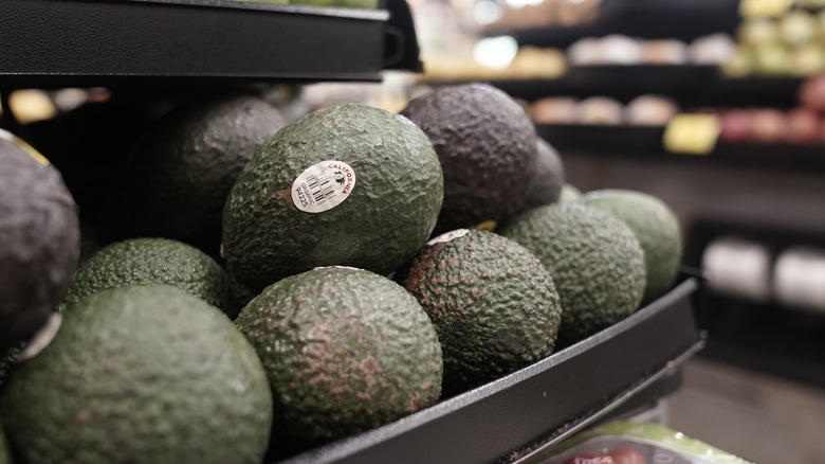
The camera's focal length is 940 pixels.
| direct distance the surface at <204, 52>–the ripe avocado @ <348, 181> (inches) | 3 |
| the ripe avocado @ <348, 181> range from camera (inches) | 14 |
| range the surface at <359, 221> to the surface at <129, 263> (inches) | 4 |
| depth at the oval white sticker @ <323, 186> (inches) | 14 |
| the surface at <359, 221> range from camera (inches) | 14 |
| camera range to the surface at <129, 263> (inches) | 15 |
